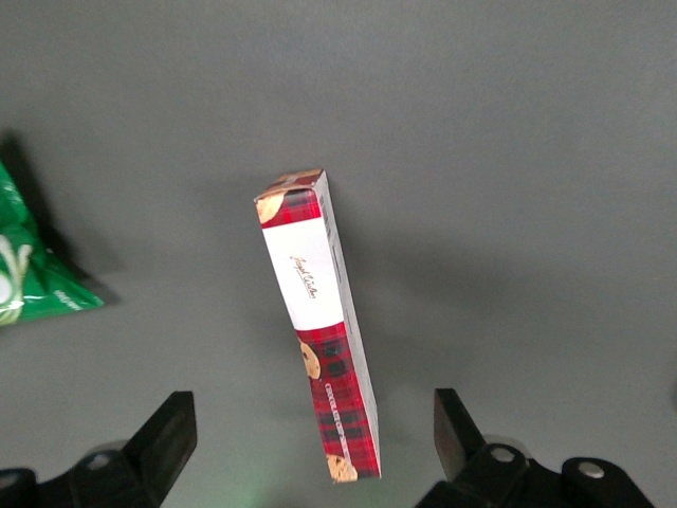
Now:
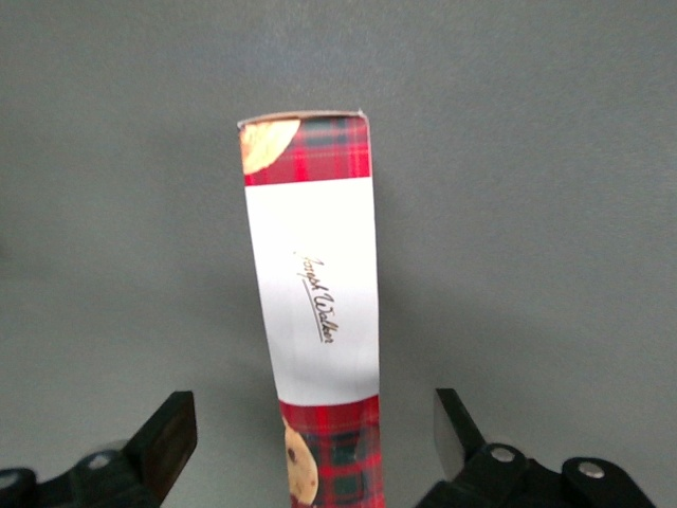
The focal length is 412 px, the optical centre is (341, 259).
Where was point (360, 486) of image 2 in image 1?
[342, 368]
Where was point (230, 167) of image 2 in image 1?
[250, 198]
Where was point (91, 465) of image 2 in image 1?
on the gripper
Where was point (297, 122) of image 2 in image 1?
[282, 195]
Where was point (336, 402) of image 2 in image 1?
[323, 327]
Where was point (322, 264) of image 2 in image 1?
[304, 261]
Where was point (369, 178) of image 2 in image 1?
[321, 217]
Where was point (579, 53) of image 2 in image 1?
[453, 103]
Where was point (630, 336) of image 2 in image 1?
[514, 271]
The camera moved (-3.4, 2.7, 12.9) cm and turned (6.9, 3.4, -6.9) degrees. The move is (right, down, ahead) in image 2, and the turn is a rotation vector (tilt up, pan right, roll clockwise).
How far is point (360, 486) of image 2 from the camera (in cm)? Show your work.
Match in image 1: (342, 368)
Lens distortion: small
With the camera's turn undone = (342, 368) rotated by (-6.9, -3.4, 6.9) degrees = (300, 421)
Parallax in y = 421 - 486 = -65 px
Pixels from centre = 421 - 259 = 162 px
Depth = (focal length × move down - pixels from centre × move ahead) / parallax = (412 × 2.7 - 162 × 12.9) / (-65) = (1112.4 - 2089.8) / (-65) = -977.4 / (-65) = 15.0 cm
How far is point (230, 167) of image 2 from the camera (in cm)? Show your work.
Match in image 1: (250, 198)
Lens distortion: small
With the camera's turn undone = (250, 198) rotated by (-6.9, -3.4, 6.9) degrees = (230, 235)
Parallax in y = 235 - 167 = 68 px
Pixels from centre = 235 - 259 = -24 px
Depth = (focal length × move down - pixels from centre × move ahead) / parallax = (412 × 2.7 - (-24) × 12.9) / 68 = (1112.4 - (-309.6)) / 68 = 1422 / 68 = 20.9 cm
